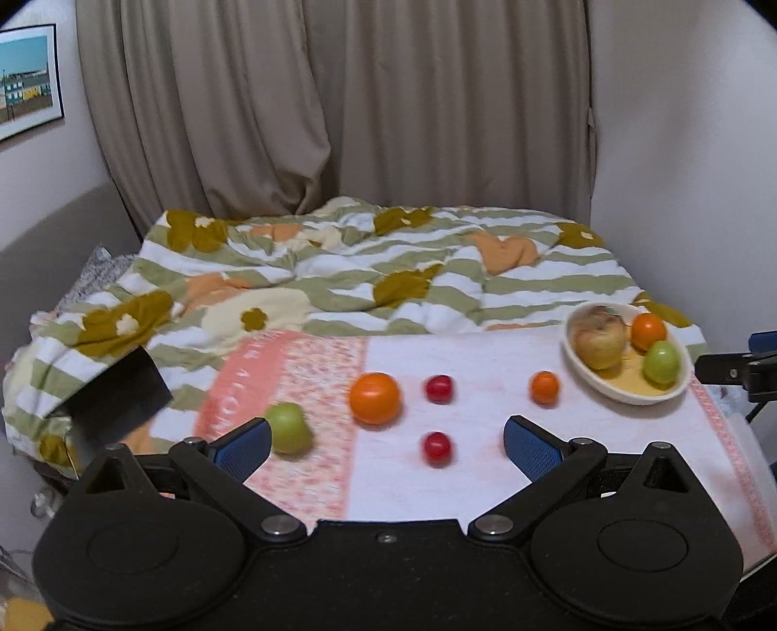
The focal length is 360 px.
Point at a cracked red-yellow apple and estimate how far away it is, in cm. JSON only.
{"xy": [597, 331], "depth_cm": 38.2}
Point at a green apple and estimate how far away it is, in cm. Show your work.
Location: (292, 437)
Endpoints: (281, 402), (295, 454)
Apparent size = √((295 - 281)² + (454 - 402)²) = 54 px
Actual size ≈ 5.4 cm
Depth = focal length × actual size / apparent size = 360 × 5.4 / 54 = 36.0 cm
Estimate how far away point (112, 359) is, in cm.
76.1
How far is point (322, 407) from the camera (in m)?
0.41
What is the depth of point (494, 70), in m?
1.08
